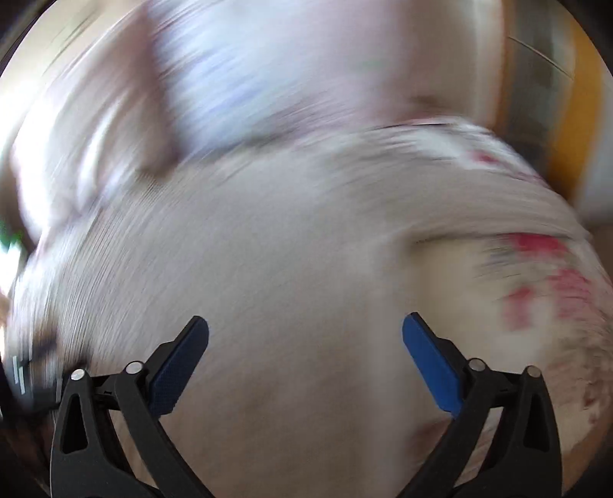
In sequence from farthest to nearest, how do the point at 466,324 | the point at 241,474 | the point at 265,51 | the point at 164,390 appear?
the point at 265,51 > the point at 466,324 > the point at 241,474 > the point at 164,390

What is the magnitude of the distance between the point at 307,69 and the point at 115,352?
372mm

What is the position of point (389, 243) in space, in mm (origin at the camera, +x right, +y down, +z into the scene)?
(63, -17, 215)

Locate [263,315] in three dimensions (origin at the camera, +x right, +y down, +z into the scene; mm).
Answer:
(-32, 34, 183)

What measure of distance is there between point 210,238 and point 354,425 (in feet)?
0.654

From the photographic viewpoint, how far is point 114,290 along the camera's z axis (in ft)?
0.712

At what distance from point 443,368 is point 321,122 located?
35.7 cm

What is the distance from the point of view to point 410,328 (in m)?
0.097

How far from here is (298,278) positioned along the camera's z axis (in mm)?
200

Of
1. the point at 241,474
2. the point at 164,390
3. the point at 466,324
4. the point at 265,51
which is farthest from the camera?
the point at 265,51

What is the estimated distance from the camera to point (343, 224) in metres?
0.235

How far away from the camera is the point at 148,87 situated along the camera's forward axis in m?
0.289

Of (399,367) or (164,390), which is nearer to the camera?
(164,390)

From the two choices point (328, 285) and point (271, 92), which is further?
point (271, 92)

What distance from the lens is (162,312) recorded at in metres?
0.194

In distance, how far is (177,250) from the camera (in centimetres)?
24.3

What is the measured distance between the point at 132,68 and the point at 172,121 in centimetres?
12.0

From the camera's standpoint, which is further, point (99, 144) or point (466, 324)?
point (99, 144)

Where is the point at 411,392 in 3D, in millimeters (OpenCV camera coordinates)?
(60, 75, 142)

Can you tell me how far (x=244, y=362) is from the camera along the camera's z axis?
0.531 ft

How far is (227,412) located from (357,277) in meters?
0.127

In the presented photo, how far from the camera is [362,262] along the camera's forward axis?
20.4 cm

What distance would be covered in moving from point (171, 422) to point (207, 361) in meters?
0.050
